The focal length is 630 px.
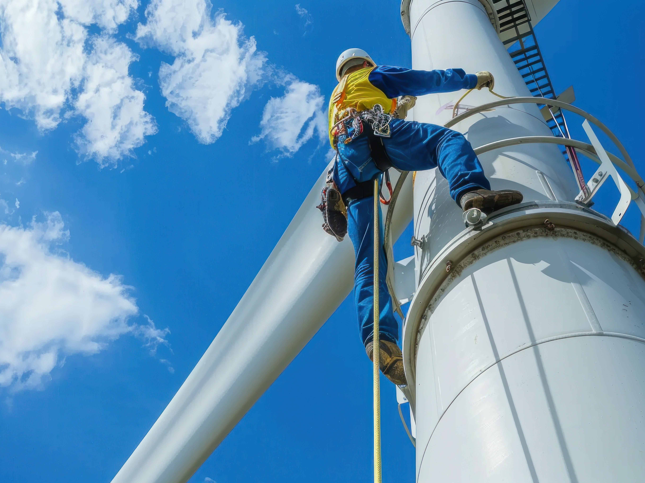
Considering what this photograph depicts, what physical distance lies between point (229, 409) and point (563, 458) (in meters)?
6.37

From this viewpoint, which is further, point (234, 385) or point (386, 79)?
point (234, 385)

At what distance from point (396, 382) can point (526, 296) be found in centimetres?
131

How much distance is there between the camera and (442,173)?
3.97 metres

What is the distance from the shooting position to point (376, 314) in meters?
3.20

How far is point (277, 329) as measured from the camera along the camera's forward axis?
7.81 m

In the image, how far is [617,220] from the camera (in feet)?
11.1

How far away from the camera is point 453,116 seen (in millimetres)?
4934

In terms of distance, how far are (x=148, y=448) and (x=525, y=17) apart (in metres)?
9.11

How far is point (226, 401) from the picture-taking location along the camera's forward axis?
26.9 ft

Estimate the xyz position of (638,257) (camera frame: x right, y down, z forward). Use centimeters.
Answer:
(173, 9, 344)

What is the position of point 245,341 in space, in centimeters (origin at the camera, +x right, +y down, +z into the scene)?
(-100, 130, 814)

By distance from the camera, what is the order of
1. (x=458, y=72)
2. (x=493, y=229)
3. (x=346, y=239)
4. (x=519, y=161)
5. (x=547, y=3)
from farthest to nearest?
(x=547, y=3)
(x=346, y=239)
(x=458, y=72)
(x=519, y=161)
(x=493, y=229)

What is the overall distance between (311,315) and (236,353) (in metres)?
1.24

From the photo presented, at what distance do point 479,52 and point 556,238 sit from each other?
3240mm

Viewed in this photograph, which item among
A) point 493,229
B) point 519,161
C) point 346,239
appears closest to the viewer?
point 493,229

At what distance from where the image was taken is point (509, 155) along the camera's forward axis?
415 centimetres

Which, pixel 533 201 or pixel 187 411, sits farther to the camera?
pixel 187 411

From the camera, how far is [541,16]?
11.3m

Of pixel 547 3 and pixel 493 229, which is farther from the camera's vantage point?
pixel 547 3

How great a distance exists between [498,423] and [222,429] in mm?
6300

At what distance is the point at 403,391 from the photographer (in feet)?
14.2

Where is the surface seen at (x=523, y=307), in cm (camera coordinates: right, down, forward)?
(97, 32, 302)
